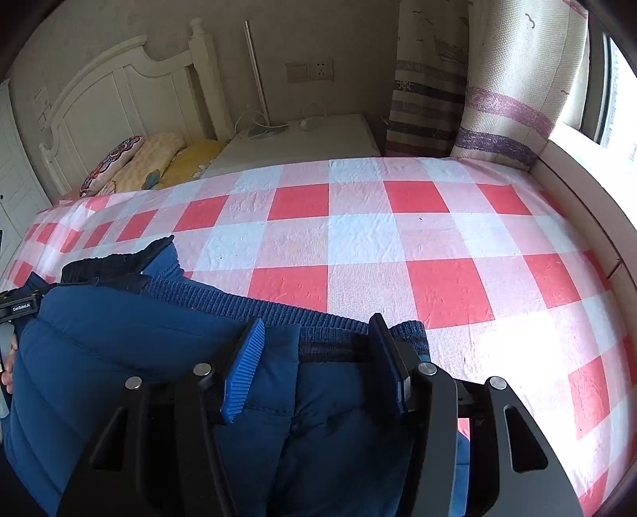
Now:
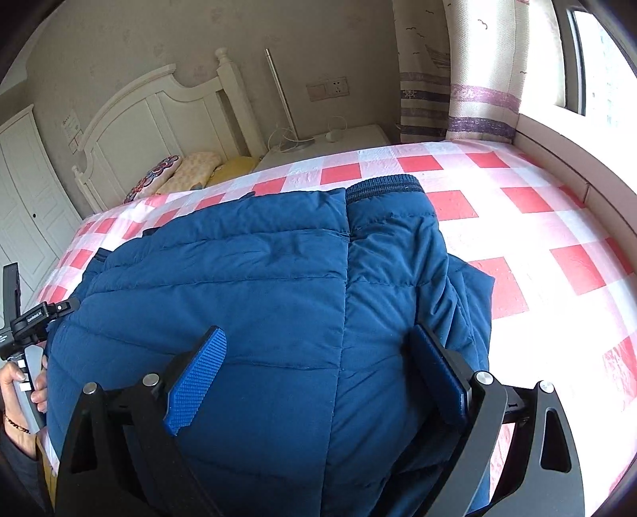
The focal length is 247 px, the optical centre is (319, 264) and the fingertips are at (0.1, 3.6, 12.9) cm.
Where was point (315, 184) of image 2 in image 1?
[261, 217]
